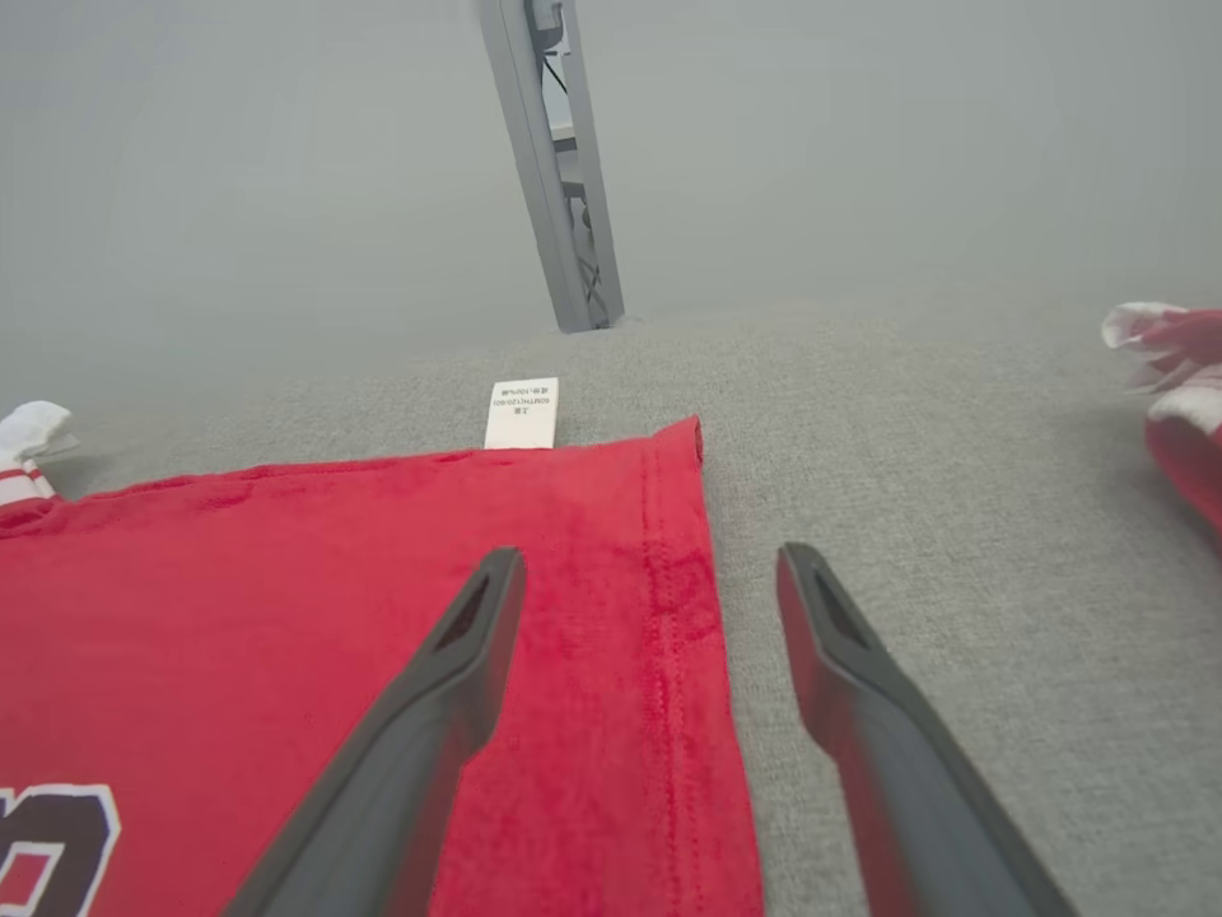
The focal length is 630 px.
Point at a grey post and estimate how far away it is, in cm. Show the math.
Location: (546, 171)
Edges: (517, 168), (598, 155)
Span in the image = √((598 - 517)² + (168 - 155)²) = 82 px
Physical span ≈ 7.5 cm
Depth = focal length · physical span / span in the image = 630 · 7.5 / 82 = 57.6 cm
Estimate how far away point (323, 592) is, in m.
0.191
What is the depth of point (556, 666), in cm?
15.9
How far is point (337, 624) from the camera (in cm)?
18.0
